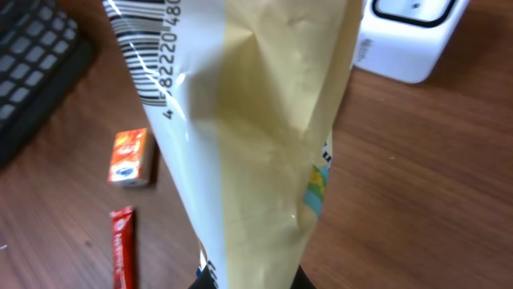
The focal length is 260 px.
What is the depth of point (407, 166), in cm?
26.9
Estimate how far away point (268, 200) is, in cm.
6.9
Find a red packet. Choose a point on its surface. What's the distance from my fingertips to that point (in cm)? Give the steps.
Where the fingertips would meet: at (253, 239), depth ≈ 9.5 cm
Red packet: at (122, 216), depth ≈ 34.1 cm
Forward = object depth - fingertip depth = 34.1 - 9.5 = 24.6 cm
Right of the fingertips ≈ -17.4 cm
Down from the fingertips ≈ 6.0 cm
Straight-line distance = sqrt(forward^2 + right^2 + down^2) = sqrt(24.6^2 + (-17.4)^2 + 6.0^2) = 30.7 cm
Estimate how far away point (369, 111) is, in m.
0.301
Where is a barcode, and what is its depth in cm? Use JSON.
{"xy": [136, 16], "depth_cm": 6.2}
